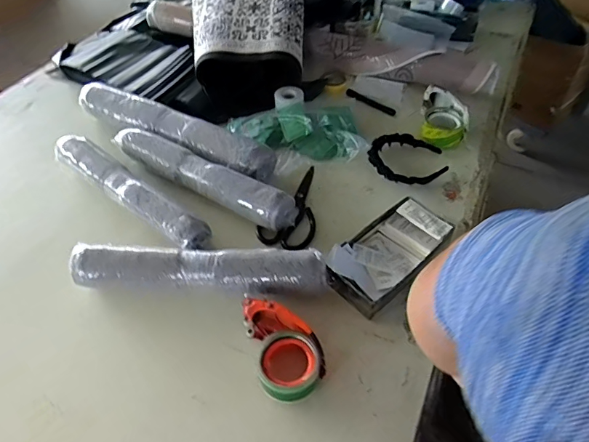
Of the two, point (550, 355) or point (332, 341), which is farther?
point (332, 341)

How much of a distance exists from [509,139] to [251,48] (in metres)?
1.42

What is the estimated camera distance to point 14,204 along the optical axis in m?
0.84

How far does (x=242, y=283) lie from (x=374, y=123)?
1.618ft

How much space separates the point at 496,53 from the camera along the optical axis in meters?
1.09

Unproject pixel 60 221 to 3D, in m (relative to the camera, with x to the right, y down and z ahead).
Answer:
(-0.450, 0.000, 0.820)

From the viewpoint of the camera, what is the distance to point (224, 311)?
683 mm

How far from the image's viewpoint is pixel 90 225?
81.5cm

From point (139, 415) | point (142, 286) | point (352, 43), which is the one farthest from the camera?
point (352, 43)

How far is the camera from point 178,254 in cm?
68.2

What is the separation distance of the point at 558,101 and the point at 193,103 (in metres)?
1.34

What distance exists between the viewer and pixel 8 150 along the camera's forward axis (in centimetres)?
92.0

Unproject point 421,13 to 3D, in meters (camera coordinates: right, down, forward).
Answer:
(0.312, -0.511, 1.045)

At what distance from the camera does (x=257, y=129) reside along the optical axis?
922mm

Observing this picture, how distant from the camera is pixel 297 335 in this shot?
62.0 centimetres

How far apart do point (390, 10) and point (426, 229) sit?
66.4cm

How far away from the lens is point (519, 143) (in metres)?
1.87

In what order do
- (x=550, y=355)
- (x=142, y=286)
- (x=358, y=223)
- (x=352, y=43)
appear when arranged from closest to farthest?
1. (x=550, y=355)
2. (x=142, y=286)
3. (x=358, y=223)
4. (x=352, y=43)

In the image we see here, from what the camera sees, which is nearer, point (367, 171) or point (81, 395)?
point (81, 395)

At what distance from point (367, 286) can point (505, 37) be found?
819 mm

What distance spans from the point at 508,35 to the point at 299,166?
2.195 feet

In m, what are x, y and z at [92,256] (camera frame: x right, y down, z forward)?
(-0.320, 0.057, 0.679)

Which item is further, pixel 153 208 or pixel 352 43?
pixel 352 43
